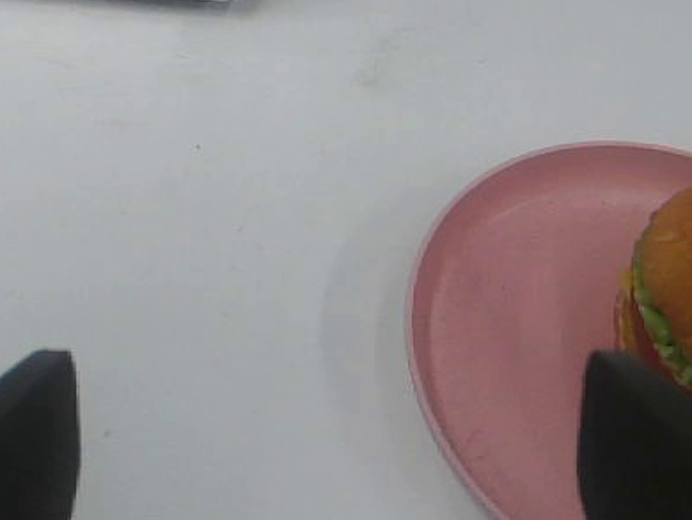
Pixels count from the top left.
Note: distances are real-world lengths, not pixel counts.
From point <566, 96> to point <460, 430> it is 0.21 m.
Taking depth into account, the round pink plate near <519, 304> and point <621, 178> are 0.09 m apart.
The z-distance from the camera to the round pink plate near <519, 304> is 0.41 m.
